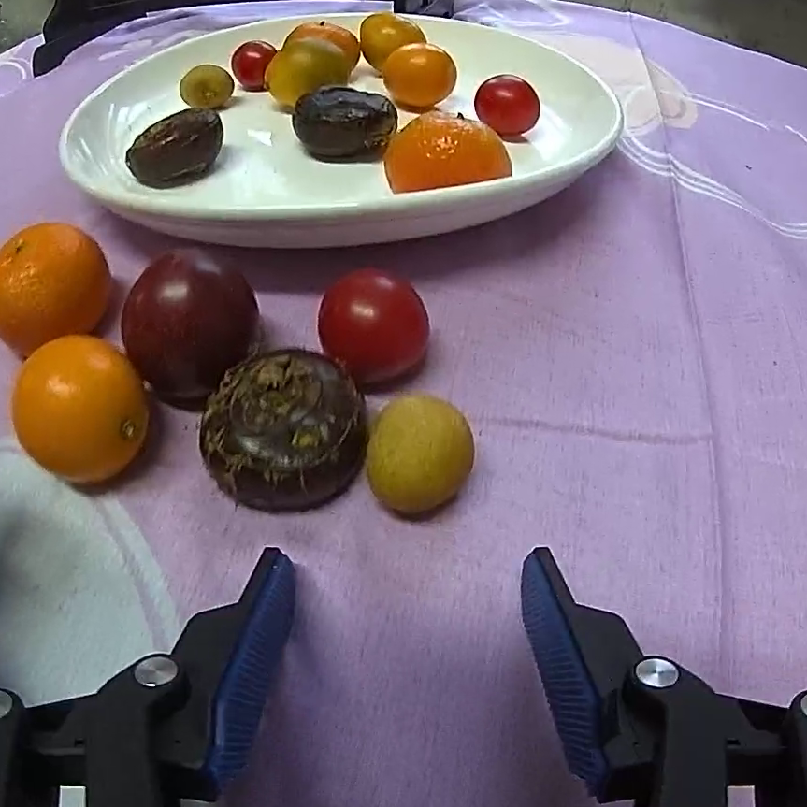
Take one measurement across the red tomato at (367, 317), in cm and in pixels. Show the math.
Actual span: about 3.1 cm
Opposite edges: (334, 284), (415, 365)
Span in pixels = sqrt((415 - 334)^2 + (365 - 284)^2) = 115 px
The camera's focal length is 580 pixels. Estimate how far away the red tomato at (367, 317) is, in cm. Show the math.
Distance = focal length * actual span / span in pixels = 580 * 3.1 / 115 = 15.6 cm
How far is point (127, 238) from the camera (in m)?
0.202
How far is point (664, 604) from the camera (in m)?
0.122
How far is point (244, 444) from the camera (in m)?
0.128
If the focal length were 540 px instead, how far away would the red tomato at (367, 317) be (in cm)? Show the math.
Distance = focal length * actual span / span in pixels = 540 * 3.1 / 115 = 14.6 cm
